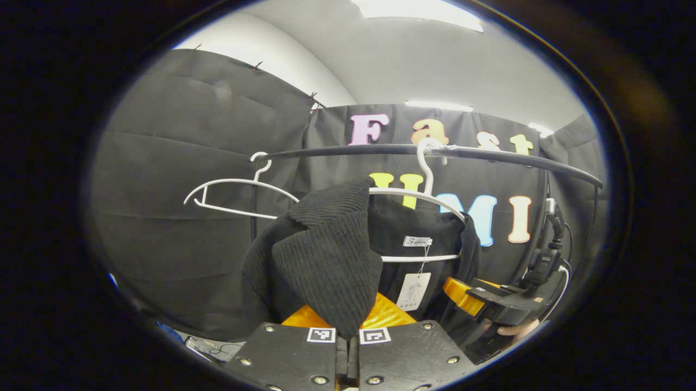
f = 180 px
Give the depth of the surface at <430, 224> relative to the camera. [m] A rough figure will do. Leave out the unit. 0.26
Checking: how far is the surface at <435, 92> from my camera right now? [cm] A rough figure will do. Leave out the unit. 204
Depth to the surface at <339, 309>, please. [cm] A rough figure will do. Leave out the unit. 8
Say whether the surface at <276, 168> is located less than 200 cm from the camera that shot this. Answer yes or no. yes
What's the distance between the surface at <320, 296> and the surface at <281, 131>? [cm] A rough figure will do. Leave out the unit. 126
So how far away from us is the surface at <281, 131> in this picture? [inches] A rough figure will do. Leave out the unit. 43
